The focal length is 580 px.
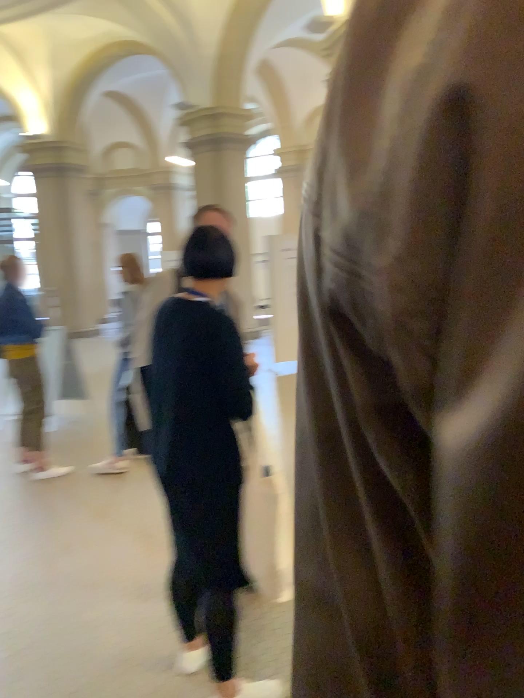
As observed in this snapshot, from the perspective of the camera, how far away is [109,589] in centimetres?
275

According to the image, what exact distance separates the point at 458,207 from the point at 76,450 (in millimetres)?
5162

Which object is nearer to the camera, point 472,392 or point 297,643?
point 472,392

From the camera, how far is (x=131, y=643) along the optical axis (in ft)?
7.68

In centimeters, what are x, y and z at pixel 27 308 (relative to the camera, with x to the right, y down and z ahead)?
(-175, -29, 432)

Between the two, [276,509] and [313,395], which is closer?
[313,395]

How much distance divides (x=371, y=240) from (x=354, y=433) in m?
0.07

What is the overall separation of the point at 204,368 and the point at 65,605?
1.57m

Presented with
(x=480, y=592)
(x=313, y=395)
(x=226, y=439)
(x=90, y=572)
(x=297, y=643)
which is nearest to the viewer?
(x=480, y=592)

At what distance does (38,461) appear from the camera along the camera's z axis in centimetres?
443

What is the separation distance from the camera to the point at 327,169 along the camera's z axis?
186 mm

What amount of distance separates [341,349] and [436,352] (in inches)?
1.2

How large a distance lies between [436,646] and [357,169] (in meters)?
0.16

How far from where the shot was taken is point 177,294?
1915mm

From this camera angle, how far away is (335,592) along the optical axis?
26cm

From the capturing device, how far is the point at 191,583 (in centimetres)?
199

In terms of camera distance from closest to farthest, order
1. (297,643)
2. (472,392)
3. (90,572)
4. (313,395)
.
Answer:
(472,392) < (313,395) < (297,643) < (90,572)

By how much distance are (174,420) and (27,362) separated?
2.91 metres

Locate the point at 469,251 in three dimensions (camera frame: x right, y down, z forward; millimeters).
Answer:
(59, -28, 167)

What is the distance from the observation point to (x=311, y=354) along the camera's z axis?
0.24 m

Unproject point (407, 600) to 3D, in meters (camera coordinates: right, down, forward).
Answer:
(0.05, 0.09, 0.21)

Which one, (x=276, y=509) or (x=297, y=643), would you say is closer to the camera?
(x=297, y=643)

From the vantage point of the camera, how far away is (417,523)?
186mm
